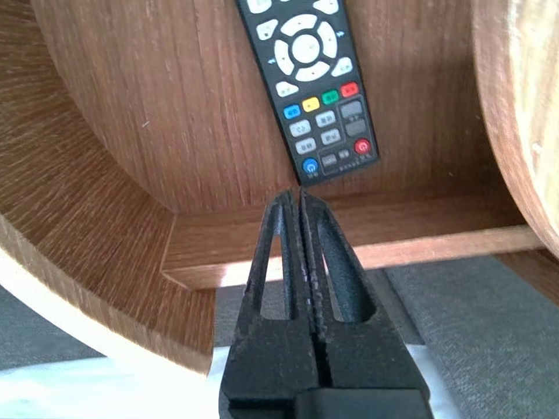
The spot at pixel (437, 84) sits 22.0 cm from the camera.
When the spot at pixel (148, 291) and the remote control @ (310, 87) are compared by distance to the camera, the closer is the spot at pixel (148, 291).
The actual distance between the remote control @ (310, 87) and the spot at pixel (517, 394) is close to 43.9 cm.
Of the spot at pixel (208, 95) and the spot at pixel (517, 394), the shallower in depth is the spot at pixel (208, 95).
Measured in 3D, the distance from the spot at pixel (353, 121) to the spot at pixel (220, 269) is 10.6 cm.
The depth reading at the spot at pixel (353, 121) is 20.7 cm.
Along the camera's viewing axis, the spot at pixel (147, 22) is 19.1 cm out.
